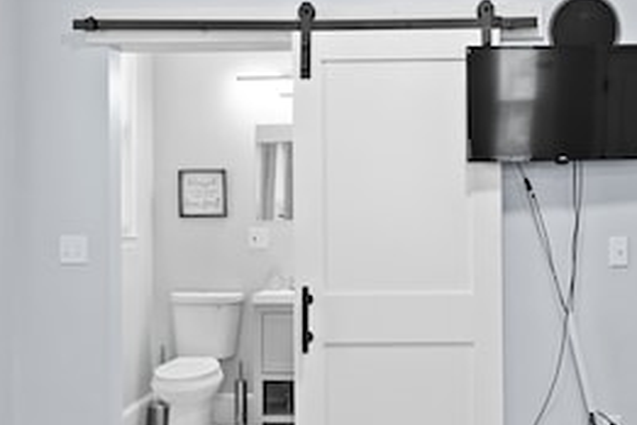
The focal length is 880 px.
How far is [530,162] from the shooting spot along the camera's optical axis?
3.48 m

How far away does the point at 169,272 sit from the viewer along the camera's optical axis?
18.3 feet

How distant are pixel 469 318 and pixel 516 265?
292 millimetres

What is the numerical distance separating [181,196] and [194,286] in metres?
0.57

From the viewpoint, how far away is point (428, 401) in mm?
3471

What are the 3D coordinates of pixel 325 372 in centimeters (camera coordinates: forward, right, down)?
(351, 3, 64)

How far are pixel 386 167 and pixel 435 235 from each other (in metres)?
0.34

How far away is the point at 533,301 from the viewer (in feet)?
11.5

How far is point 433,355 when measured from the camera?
3.47 m

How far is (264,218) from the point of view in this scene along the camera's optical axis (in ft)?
18.1

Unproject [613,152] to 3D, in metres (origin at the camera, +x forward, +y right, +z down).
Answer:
(3.36, 1.15, -0.23)

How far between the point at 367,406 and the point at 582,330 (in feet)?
3.01

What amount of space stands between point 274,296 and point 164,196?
41.4 inches

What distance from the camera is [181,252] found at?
5581 millimetres

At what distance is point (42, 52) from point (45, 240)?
0.77 metres

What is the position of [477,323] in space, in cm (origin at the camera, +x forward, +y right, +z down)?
(345, 63, 44)

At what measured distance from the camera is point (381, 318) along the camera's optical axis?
11.5 ft

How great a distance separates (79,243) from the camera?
3.67 m
